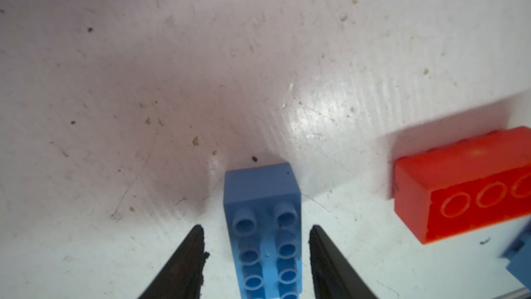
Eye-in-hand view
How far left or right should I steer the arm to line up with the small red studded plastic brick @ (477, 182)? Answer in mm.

Right 95 millimeters

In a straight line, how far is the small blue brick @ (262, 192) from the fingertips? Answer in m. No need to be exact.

0.03 meters

